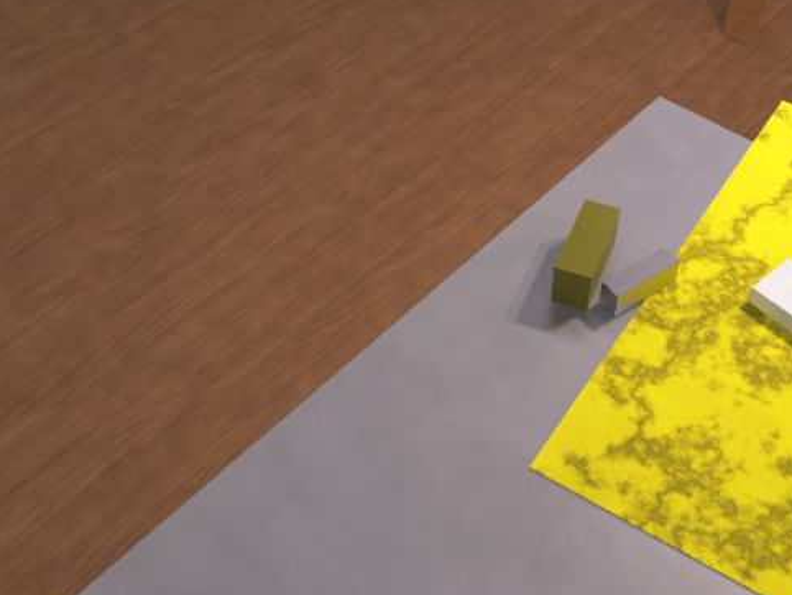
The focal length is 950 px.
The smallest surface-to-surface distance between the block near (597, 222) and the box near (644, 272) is 0.9 cm.
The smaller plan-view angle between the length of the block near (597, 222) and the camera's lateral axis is 65 degrees.
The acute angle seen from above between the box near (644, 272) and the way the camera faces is 62 degrees.
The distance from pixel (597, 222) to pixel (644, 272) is 7.5 cm.
